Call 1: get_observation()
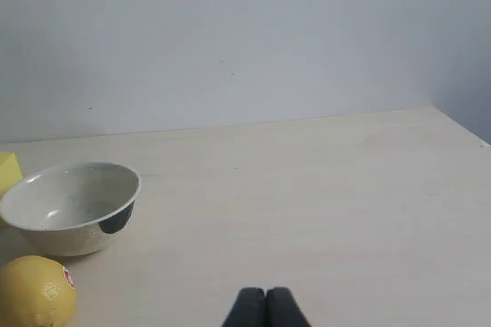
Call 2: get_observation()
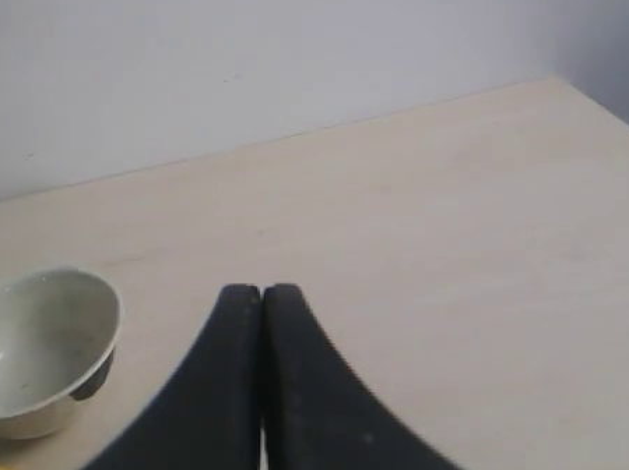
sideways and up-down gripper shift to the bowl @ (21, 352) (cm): left by 16.0 and down by 23.0
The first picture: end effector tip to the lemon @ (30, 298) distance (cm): 25.4
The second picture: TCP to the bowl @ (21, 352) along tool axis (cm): 30.3
